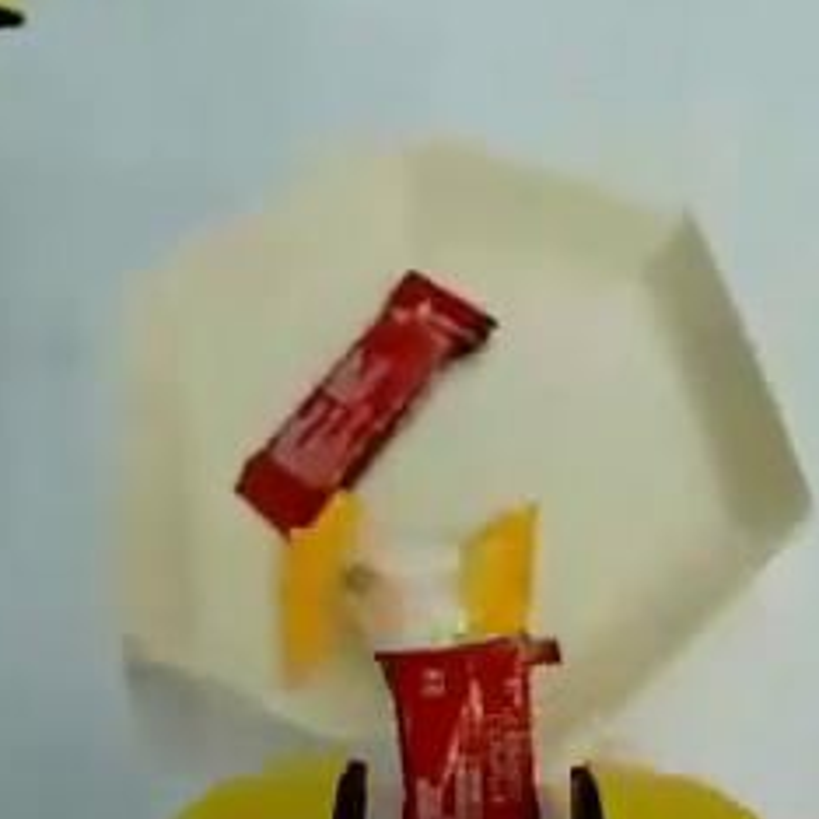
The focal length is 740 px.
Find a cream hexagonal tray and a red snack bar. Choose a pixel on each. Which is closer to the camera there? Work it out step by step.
Cream hexagonal tray: at (614, 404), depth ≈ 24.2 cm
Red snack bar: at (320, 453), depth ≈ 21.8 cm
Depths: 21.8 < 24.2
Closer: red snack bar
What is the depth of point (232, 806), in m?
0.085
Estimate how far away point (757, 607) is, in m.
0.217
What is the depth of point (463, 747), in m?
0.131
